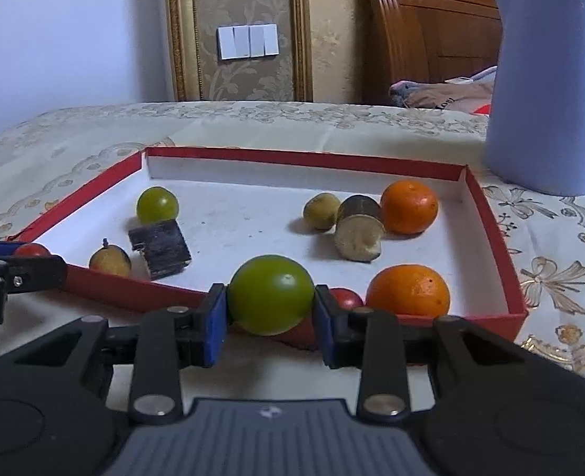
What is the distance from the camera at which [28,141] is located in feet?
1.842

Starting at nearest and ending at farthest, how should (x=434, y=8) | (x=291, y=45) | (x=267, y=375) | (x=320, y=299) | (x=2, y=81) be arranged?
(x=320, y=299), (x=267, y=375), (x=2, y=81), (x=291, y=45), (x=434, y=8)

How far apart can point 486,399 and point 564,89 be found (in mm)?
386

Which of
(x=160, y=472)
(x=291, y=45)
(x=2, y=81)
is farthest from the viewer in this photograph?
(x=291, y=45)

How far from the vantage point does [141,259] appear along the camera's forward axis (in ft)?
0.877

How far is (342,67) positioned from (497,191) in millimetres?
997

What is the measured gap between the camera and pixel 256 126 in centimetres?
54.7

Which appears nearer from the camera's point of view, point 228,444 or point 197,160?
point 228,444

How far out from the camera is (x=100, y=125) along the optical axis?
612mm

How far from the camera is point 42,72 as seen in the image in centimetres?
80.9

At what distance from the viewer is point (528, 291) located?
0.230 metres

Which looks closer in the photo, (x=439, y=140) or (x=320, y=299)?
(x=320, y=299)

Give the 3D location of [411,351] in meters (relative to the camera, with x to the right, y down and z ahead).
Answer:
(0.031, 0.030, 0.095)

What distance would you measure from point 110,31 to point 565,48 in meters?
1.028

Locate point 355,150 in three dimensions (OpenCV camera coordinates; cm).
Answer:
(7.5, -10.2, 45.4)

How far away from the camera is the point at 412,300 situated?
184 millimetres

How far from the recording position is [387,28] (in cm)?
109.9

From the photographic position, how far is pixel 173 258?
24.6 cm

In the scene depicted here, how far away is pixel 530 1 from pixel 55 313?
1.624 feet

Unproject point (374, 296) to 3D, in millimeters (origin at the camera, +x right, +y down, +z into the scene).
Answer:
(42, 30, 198)

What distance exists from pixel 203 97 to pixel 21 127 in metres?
0.497

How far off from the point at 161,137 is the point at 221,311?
0.469 meters
